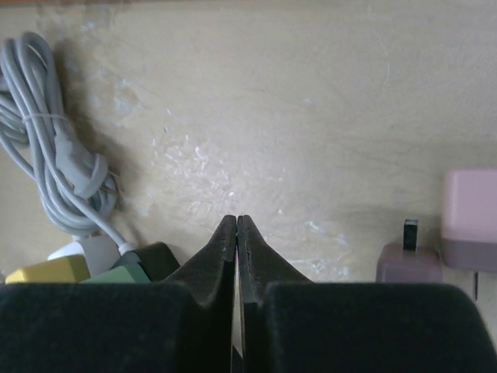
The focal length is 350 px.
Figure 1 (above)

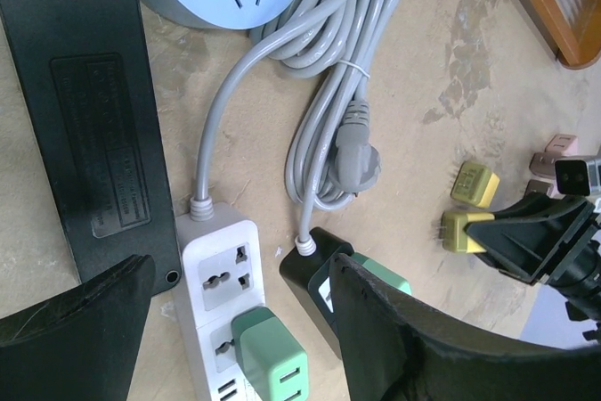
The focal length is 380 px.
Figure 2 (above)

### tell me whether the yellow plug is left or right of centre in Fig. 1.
left

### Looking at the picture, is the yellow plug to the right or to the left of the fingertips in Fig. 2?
right

